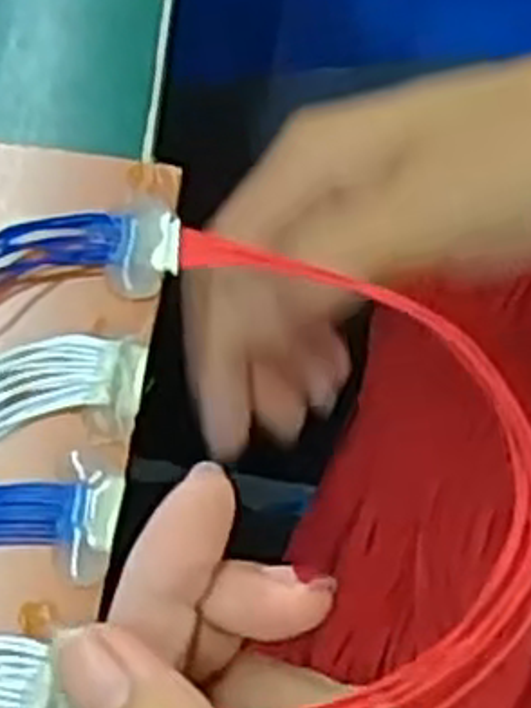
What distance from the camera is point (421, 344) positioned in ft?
1.270

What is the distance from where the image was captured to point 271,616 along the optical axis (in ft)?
0.828

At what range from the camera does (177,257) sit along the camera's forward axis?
274mm

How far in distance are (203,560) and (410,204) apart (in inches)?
4.01

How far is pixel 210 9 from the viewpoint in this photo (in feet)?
2.364

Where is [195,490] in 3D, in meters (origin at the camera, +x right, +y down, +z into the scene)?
(-0.014, 0.027, 0.254)

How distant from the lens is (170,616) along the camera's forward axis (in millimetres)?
250

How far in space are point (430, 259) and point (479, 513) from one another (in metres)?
0.114

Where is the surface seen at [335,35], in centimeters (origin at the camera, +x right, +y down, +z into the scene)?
(4.3, -19.5, 74.4)

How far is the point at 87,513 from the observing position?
0.836 feet

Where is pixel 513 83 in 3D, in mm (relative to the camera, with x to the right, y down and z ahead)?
(62, -68, 311)

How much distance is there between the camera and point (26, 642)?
0.806ft

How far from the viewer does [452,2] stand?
0.732 meters

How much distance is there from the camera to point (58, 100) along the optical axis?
29.9cm
